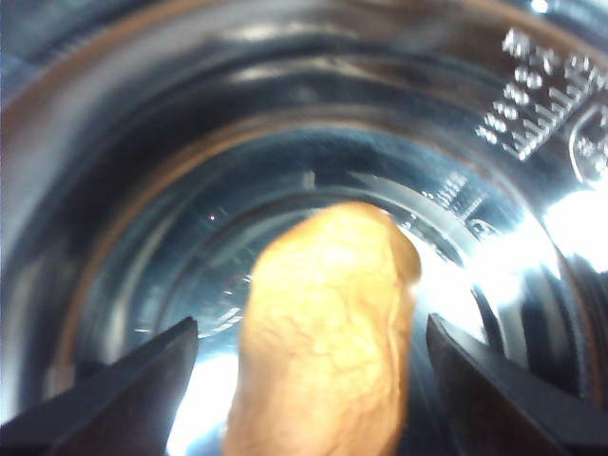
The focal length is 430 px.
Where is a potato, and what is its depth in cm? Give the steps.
Pixel: (321, 389)
Endpoints: (242, 324), (409, 340)
Apparent span = √((409 − 242)² + (340 − 324)²) = 168 px
Actual span ≈ 4.2 cm
Depth = focal length × actual span ÷ apparent span = 430 × 4.2 ÷ 168 = 10.8 cm
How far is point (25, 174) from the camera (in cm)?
12.5
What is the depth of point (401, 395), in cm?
10.1
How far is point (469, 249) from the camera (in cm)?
16.7
